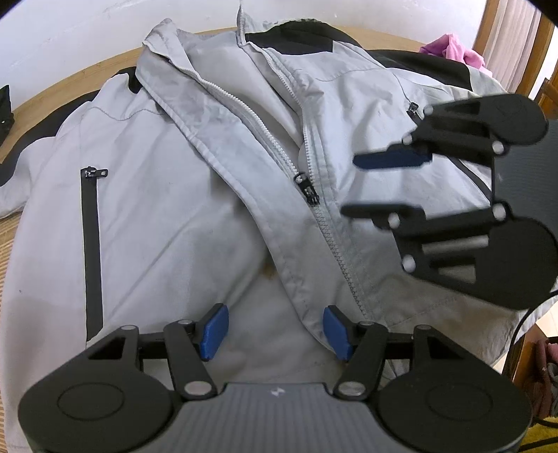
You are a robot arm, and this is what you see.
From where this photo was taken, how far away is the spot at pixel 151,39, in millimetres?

295 millimetres

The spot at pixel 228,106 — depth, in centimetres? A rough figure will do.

23 centimetres

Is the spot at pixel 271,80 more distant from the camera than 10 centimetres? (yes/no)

yes

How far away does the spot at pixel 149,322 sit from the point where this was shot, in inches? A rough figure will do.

5 inches

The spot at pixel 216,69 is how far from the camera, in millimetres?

271 millimetres

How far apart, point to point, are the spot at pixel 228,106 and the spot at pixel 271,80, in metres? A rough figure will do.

0.07 metres

